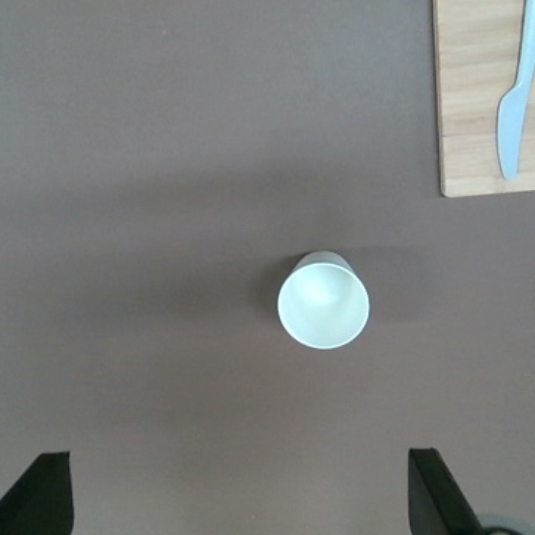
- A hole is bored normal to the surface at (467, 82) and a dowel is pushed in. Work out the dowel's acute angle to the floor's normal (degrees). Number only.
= 2
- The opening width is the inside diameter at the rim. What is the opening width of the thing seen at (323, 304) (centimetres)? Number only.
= 7.0
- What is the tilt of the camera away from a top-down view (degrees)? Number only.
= 16
